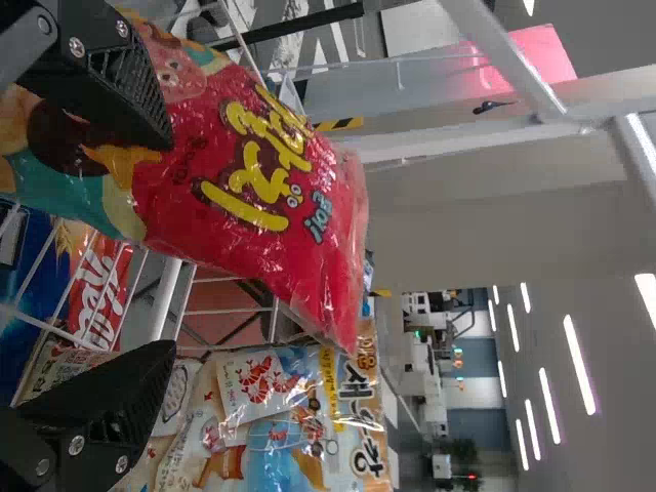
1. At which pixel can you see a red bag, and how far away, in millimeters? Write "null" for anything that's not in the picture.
247,174, 191 mm
